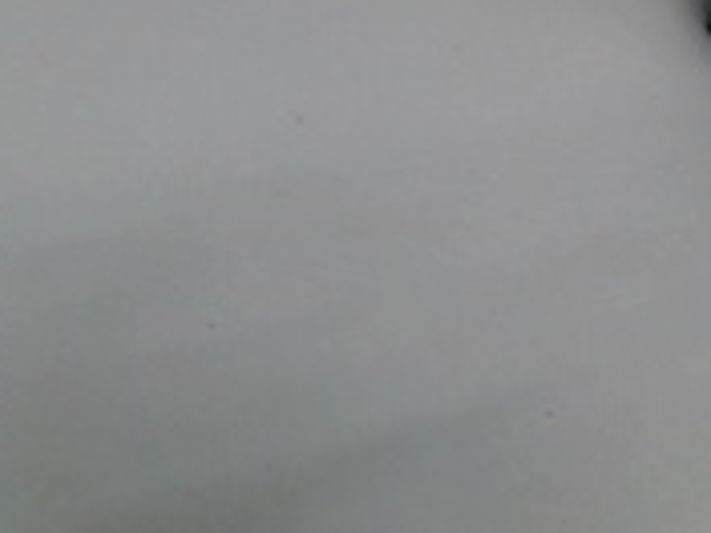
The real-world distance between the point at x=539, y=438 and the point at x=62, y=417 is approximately 86 millimeters.
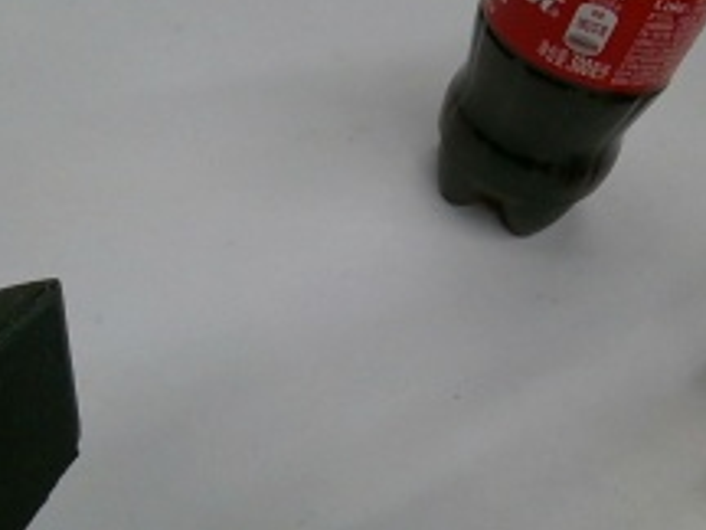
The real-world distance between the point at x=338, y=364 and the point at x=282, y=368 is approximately 16 millimeters.
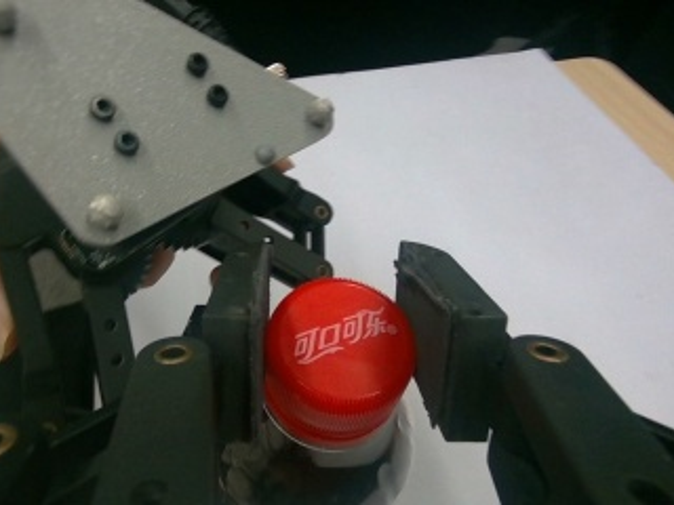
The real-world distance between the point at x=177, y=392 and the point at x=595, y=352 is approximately 331 millimeters.
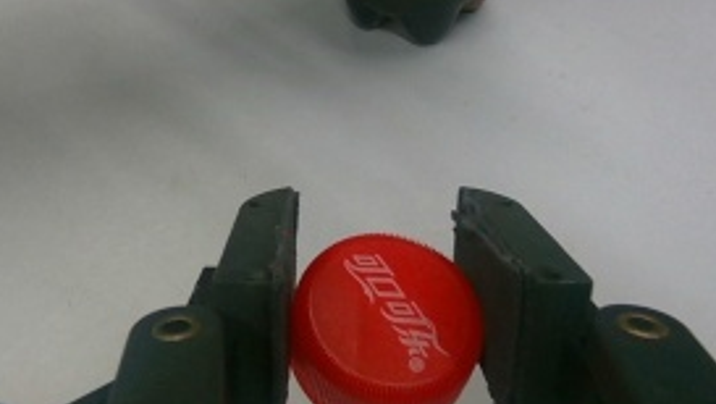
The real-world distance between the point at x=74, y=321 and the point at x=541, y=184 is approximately 158 millimeters.
